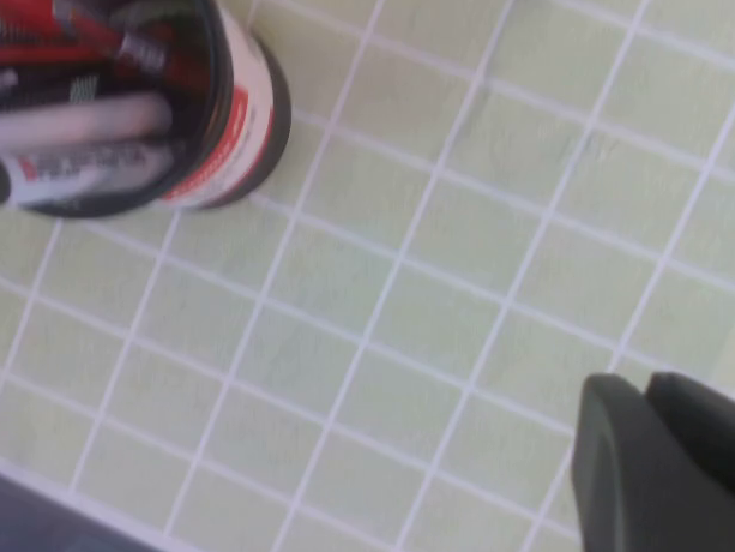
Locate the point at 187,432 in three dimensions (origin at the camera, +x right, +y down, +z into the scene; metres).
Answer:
(-0.079, 0.069, 0.317)

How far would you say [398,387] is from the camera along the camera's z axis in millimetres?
305

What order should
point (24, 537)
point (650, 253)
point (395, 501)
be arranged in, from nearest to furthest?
1. point (650, 253)
2. point (395, 501)
3. point (24, 537)

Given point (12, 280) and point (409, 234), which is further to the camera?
point (12, 280)

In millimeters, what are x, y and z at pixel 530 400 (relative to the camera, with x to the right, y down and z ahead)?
(67, 51, 299)

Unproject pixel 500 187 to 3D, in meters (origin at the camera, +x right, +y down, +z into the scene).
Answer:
(0.053, -0.035, 0.293)

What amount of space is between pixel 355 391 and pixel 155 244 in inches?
4.22

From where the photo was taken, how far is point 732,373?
289mm

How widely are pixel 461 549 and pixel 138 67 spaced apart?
0.227 meters

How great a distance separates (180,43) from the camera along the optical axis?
237mm

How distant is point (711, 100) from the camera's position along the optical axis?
282mm

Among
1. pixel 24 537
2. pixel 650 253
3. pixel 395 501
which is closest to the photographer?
pixel 650 253

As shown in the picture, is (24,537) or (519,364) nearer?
(519,364)

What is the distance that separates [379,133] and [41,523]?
0.764ft

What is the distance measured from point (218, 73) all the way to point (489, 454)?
7.31 inches

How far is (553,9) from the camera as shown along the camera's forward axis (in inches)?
11.25

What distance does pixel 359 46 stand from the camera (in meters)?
0.295

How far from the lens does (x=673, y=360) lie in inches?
11.47

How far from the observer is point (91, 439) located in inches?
12.72

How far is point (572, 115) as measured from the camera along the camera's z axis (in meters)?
0.288

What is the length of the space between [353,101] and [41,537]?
0.791 ft

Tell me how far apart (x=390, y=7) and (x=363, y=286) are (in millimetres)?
112
